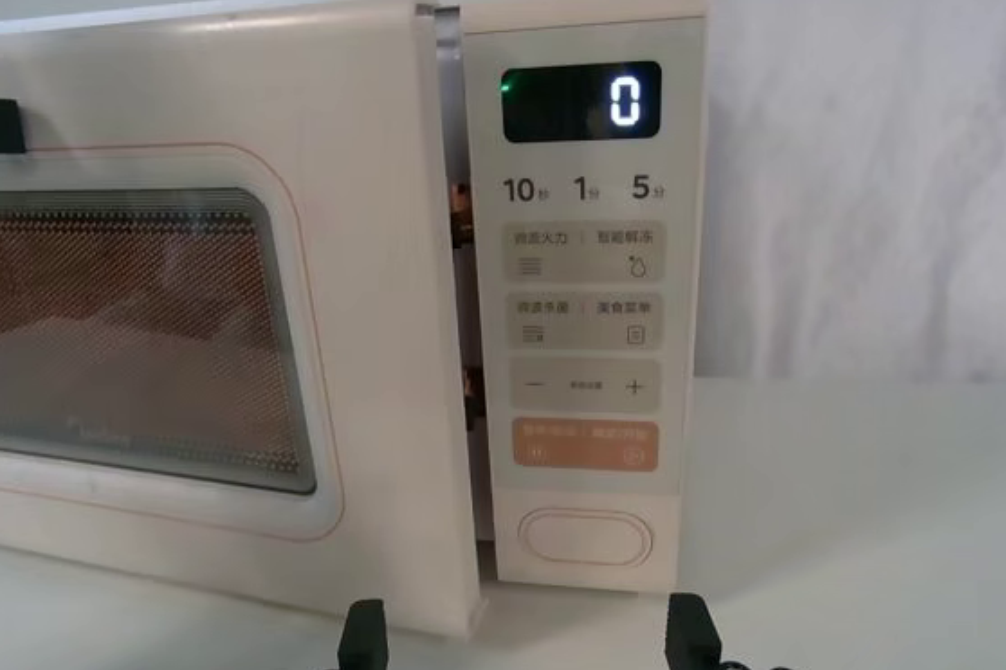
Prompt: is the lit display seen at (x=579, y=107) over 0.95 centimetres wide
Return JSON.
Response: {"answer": true}

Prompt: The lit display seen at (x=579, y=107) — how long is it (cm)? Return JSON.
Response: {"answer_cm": 5.3}

